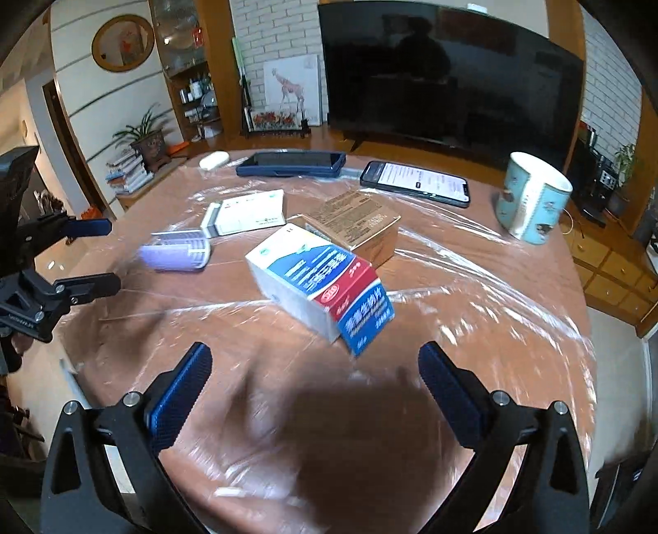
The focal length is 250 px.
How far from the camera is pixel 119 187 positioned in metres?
1.173

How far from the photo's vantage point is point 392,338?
0.174 metres

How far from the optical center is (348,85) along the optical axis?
38.03 inches

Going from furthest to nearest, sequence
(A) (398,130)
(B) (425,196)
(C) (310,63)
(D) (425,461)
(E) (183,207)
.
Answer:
(C) (310,63)
(A) (398,130)
(E) (183,207)
(B) (425,196)
(D) (425,461)

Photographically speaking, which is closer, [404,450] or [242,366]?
[404,450]

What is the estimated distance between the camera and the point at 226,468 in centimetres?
11.4

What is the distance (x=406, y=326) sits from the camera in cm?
17.9

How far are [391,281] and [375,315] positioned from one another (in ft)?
0.174

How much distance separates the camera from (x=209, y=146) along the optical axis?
1.489 meters

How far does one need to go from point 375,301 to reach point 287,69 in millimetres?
1758

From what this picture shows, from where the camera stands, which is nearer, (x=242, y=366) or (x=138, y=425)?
(x=138, y=425)

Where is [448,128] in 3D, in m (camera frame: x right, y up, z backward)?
(0.558, 0.644, -0.949)

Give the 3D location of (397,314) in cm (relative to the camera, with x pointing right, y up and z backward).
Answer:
(5.2, -3.6, -18.6)

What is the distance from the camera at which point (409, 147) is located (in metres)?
1.145

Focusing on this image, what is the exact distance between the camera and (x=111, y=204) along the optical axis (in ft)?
4.093

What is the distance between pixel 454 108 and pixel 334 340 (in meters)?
1.175

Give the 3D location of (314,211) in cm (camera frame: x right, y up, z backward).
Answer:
(-1.2, 4.4, -20.1)

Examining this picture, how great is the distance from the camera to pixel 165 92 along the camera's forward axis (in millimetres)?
1304

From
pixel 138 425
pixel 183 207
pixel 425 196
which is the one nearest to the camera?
pixel 138 425

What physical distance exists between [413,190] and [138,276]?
0.345 meters

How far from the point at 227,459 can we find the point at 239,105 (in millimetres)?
1950

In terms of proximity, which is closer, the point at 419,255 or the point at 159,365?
the point at 159,365

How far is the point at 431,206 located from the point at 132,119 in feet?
6.430
